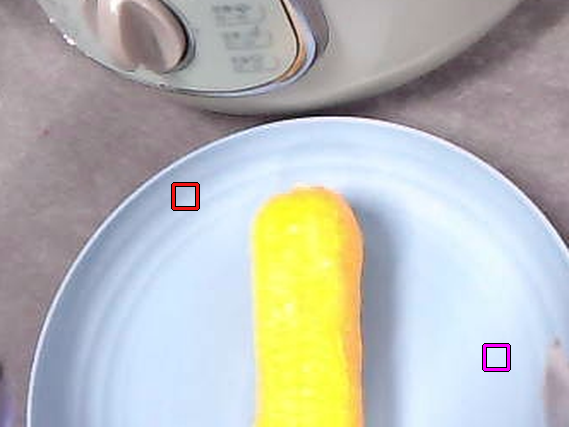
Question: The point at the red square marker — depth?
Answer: 0.318m

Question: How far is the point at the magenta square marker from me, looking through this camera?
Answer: 0.269m

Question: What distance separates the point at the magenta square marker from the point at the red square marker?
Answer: 0.137m

